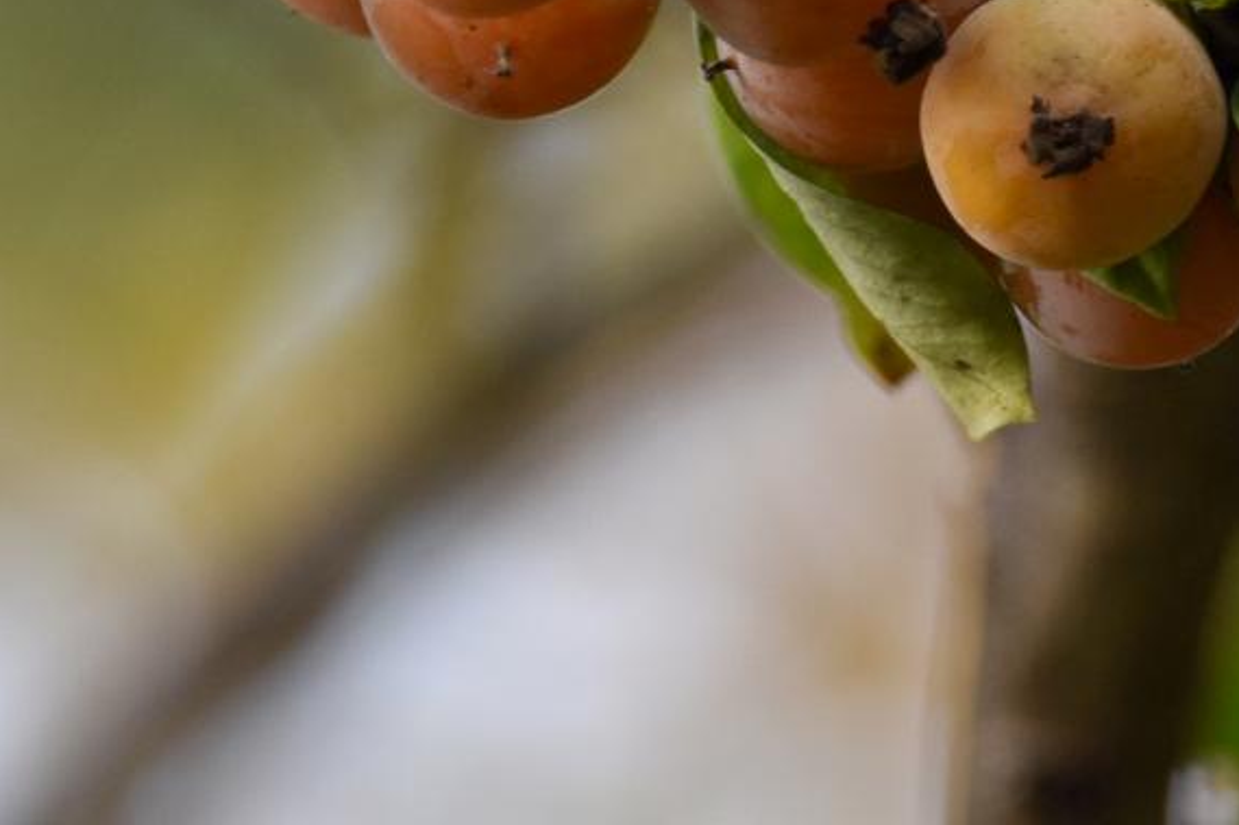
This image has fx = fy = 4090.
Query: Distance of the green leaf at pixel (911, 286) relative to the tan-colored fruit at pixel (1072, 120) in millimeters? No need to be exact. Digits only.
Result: 26
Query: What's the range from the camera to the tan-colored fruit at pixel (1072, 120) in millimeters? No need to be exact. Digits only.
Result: 259
